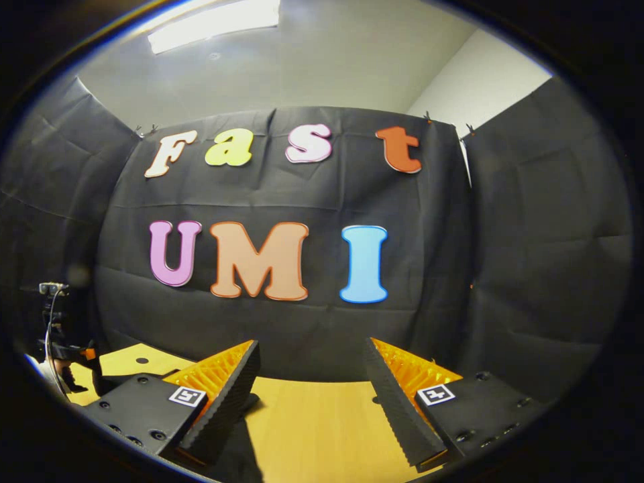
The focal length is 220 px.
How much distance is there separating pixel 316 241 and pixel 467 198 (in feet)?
1.869

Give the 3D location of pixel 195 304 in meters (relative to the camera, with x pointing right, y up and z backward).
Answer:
(-0.369, -0.203, -0.546)

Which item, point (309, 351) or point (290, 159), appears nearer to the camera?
point (309, 351)

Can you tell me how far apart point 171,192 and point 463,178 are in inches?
41.38

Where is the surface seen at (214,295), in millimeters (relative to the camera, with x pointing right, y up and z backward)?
(-304, -168, -555)

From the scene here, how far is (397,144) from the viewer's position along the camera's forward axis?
699mm

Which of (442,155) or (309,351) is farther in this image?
(442,155)

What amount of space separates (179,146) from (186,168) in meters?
0.160

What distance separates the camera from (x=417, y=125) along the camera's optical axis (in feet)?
2.423

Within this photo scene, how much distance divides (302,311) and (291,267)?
136mm

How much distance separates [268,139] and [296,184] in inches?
9.37

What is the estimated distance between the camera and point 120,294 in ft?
1.711

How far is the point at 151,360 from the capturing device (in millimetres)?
415

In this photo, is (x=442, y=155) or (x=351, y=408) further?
(x=442, y=155)

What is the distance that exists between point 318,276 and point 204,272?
1.084 ft

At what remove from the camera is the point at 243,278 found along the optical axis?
569 millimetres

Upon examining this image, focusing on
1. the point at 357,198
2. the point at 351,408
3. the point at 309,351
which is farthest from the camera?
the point at 357,198

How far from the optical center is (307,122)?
0.705 metres

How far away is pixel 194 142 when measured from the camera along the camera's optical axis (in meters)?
0.683

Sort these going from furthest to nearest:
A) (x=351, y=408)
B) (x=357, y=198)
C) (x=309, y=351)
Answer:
(x=357, y=198) > (x=309, y=351) > (x=351, y=408)

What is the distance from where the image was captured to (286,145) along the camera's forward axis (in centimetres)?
67.6

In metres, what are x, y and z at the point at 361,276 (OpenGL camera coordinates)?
(0.107, -0.105, -0.582)

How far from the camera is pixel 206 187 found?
0.635m
